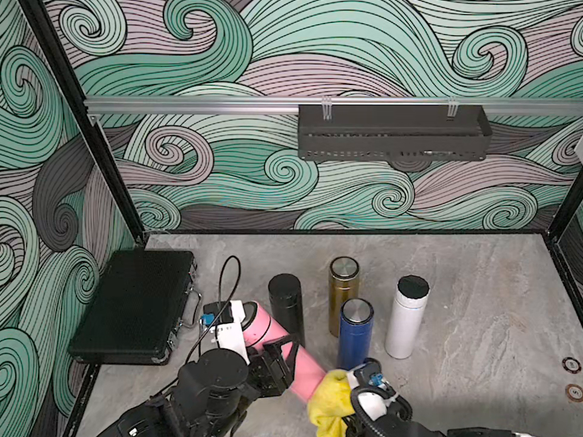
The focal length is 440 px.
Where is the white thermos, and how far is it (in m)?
(412, 293), 0.830 m
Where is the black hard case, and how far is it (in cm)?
(133, 286), 105.3 cm
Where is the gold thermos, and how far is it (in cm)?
(344, 273), 86.6 cm
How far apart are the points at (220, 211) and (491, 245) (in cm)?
75.9
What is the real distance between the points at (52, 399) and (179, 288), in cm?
33.9
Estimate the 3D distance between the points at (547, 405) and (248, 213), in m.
0.87
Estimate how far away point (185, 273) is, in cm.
108.1
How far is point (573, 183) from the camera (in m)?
1.14
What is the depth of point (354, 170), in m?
1.13
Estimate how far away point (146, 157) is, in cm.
109.6
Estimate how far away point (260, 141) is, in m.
1.07
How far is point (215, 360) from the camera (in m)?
0.49
